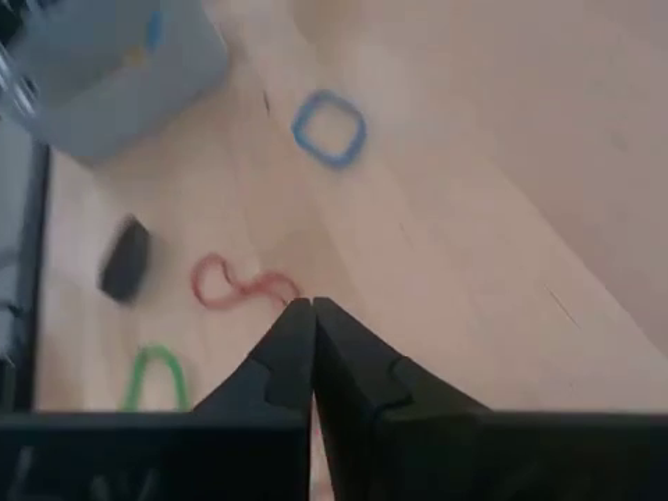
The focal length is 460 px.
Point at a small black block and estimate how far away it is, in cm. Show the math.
Location: (124, 269)
Edges: (112, 297), (142, 226)
Size in pixels = sqrt((142 - 112)^2 + (297 - 226)^2) = 77 px
Actual size ≈ 5.5 cm
Distance = focal length * actual size / size in pixels = 460 * 5.5 / 77 = 32.9 cm
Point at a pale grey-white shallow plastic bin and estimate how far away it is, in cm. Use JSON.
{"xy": [106, 96], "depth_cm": 37.3}
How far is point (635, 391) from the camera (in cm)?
16.6
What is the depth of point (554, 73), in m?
0.249
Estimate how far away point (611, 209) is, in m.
0.201
